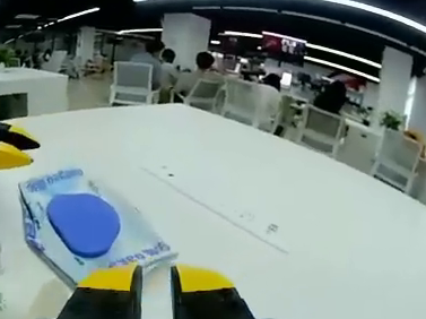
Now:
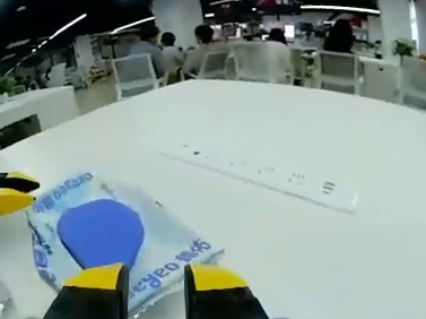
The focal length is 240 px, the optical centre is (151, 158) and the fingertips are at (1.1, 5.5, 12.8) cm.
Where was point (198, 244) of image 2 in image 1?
[161, 245]
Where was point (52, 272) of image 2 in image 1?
[41, 243]
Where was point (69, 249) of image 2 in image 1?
[56, 228]
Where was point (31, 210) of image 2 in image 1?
[25, 188]
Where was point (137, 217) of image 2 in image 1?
[116, 216]
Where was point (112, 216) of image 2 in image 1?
[95, 210]
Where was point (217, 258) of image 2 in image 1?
[173, 258]
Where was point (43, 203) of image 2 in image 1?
[37, 185]
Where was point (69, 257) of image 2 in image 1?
[55, 235]
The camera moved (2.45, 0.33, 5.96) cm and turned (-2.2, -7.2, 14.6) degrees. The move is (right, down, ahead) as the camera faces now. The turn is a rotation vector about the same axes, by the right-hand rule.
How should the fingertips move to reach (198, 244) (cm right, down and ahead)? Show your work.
Same point in image 1: (161, 245)
Lens distortion: small
With the camera's turn undone = (161, 245) rotated by (2.2, 7.2, -14.6) degrees = (212, 227)
Shift in y = 227 - 244 = -17 px
Pixels from centre = 227 - 158 = 69 px
Depth = (focal length · move down - pixels from centre · move ahead) / shift = (240 · 0.33 - 69 · 5.96) / (-17) = (79.2 - 411.24) / (-17) = -332.04 / (-17) = 19.5 cm
Right of the camera ≈ 4.1 cm
Down from the camera ≈ 7.5 cm
Offset = (right, down, depth) - fingertips = (4.1, 7.5, 19.5) - (1.1, 5.5, 12.8) = (3.0, 2.0, 6.7) cm
Would the fingertips close on that exact spot? no
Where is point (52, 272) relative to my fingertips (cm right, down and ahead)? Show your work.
Same point in image 1: (41, 243)
Lens distortion: noticeable, but triangulation still works here
With the camera's turn undone = (41, 243) rotated by (2.2, 7.2, -14.6) degrees = (99, 249)
Shift in x = 99 - 52 = 47 px
Pixels from centre = 99 - 151 = -52 px
Depth = (focal length · move right - pixels from centre · move ahead) / shift = (240 · 2.45 - (-52) · 5.96) / 47 = (588 - (-309.92)) / 47 = 897.92 / 47 = 19.1 cm
Right of the camera ≈ -9.2 cm
Down from the camera ≈ 10.5 cm
Offset = (right, down, depth) - fingertips = (-9.2, 10.5, 19.1) - (1.1, 5.5, 12.8) = (-10.3, 5.0, 6.3) cm
Would the fingertips close on that exact spot? no
